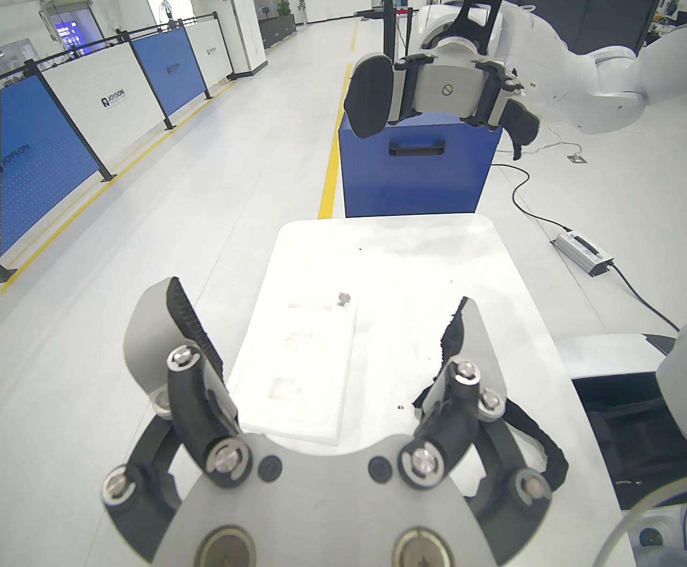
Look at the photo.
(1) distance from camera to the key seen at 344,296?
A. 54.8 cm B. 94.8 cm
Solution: A
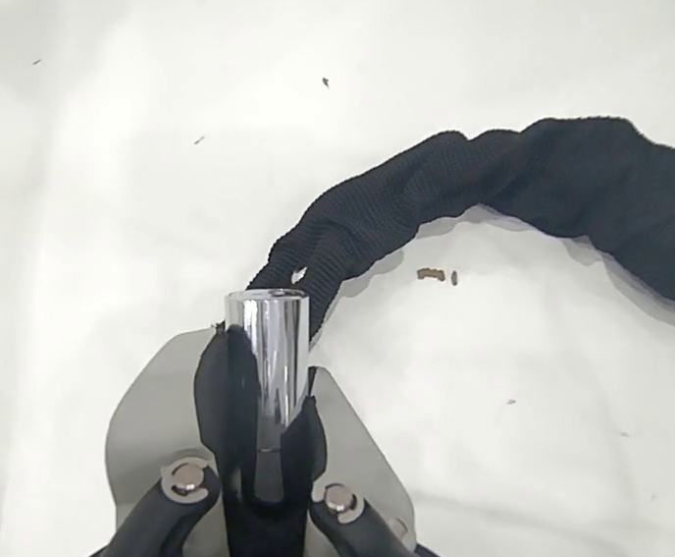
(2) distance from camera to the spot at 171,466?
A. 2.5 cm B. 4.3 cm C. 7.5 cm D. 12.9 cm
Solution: C
